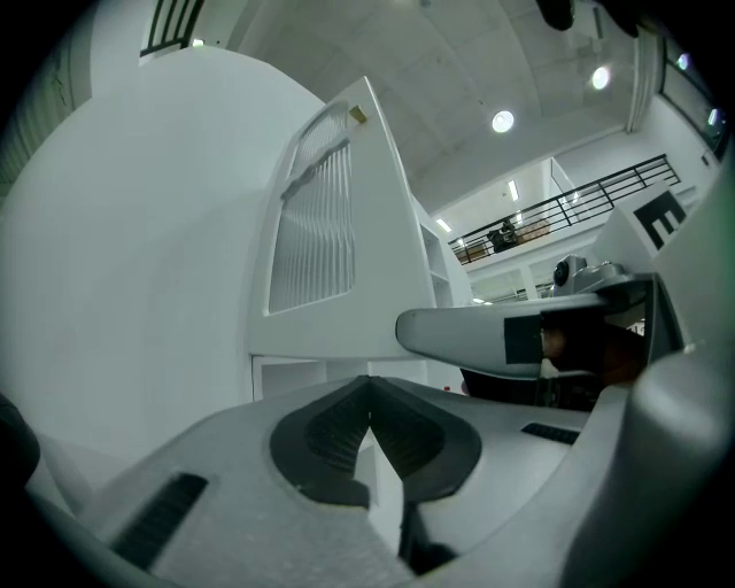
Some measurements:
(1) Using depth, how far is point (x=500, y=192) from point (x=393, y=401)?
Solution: It comes to 6.13 meters.
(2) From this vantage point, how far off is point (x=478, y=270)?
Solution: It's about 3.74 meters away.
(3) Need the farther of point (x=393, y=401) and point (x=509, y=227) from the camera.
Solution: Point (x=509, y=227) is the farther one.
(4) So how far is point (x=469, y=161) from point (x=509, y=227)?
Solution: About 2.09 meters apart.
